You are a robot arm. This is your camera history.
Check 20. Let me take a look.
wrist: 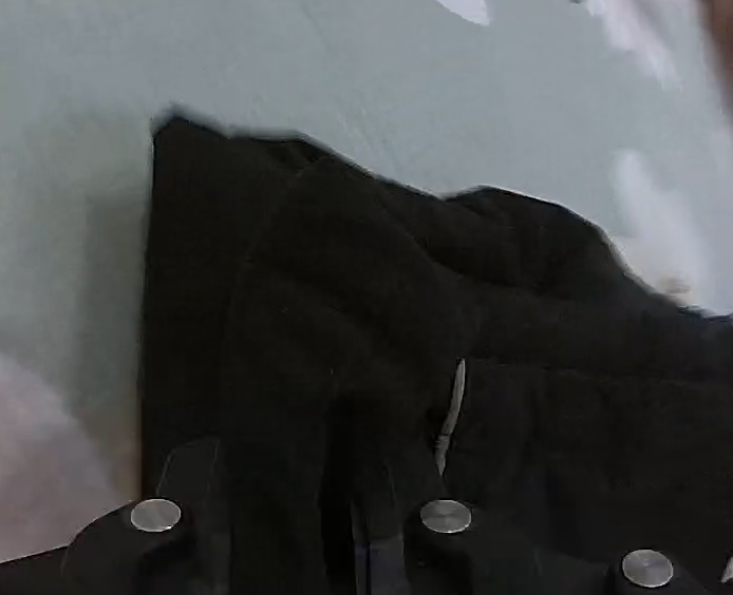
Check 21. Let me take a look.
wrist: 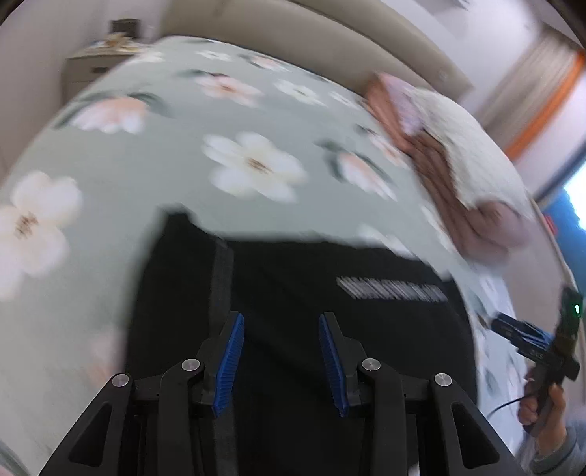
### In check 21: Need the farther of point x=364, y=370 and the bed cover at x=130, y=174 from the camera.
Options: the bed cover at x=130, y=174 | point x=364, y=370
the bed cover at x=130, y=174

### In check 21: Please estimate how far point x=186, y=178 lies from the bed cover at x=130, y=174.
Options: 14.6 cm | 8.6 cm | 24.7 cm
8.6 cm

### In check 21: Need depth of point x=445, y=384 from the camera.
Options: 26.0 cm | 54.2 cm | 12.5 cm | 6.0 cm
6.0 cm

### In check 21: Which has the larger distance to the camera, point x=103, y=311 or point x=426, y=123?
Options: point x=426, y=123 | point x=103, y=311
point x=426, y=123

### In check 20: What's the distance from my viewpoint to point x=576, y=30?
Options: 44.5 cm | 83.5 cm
44.5 cm

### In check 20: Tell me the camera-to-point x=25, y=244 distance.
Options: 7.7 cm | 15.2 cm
15.2 cm

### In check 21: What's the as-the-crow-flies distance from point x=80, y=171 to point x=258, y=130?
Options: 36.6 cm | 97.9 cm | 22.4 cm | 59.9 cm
36.6 cm

